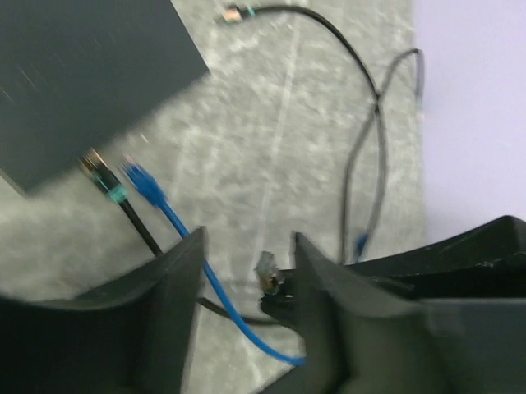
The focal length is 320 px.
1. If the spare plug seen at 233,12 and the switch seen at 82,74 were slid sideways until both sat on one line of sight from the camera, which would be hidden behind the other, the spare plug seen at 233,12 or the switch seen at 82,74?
The spare plug
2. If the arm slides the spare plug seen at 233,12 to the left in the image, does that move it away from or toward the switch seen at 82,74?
Toward
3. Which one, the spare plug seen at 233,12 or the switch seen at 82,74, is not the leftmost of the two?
The spare plug
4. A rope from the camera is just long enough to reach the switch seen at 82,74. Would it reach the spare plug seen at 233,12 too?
No
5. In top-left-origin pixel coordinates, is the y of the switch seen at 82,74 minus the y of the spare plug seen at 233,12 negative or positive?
Positive
